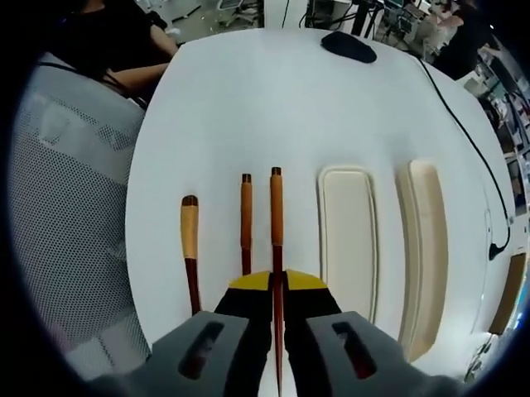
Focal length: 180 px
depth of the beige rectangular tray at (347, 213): 14.4 centimetres
